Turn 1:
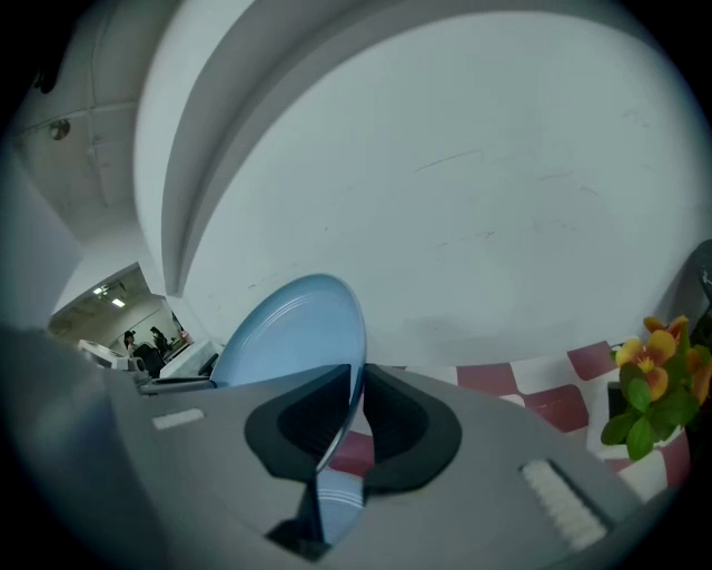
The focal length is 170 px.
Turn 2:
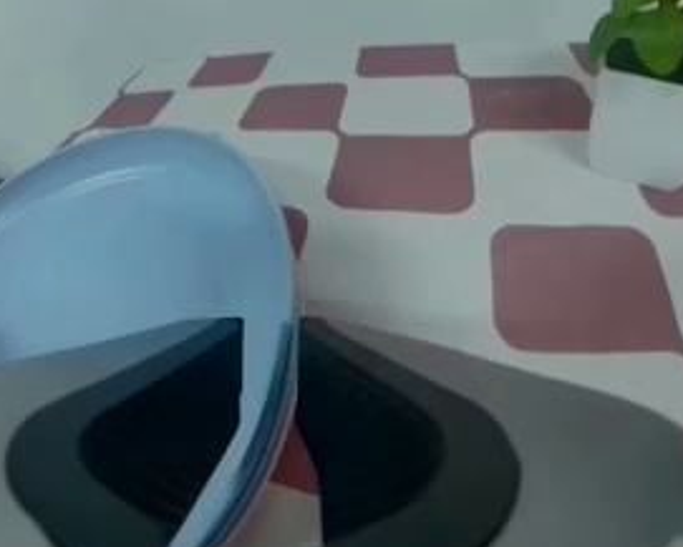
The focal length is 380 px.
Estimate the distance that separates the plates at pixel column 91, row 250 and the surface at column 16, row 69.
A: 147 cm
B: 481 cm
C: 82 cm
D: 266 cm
C
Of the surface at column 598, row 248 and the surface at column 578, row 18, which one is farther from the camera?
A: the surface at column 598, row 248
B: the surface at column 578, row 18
B
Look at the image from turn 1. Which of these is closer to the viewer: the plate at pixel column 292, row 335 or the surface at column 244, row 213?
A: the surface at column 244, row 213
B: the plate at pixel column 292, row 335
B
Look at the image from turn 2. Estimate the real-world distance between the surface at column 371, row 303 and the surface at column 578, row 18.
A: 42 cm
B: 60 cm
A
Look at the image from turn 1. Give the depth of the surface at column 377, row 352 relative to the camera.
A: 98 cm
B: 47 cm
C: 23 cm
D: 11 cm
B
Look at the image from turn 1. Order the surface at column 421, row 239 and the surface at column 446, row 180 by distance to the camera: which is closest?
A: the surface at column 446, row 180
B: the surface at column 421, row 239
A
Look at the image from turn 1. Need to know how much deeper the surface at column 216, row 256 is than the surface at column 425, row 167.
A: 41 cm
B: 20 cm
A
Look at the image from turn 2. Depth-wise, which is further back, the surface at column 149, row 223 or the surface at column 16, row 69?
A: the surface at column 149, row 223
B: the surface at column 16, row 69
B
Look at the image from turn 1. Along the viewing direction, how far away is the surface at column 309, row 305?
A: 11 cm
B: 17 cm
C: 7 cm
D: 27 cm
B
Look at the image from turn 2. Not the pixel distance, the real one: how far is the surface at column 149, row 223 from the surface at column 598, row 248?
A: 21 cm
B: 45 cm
A
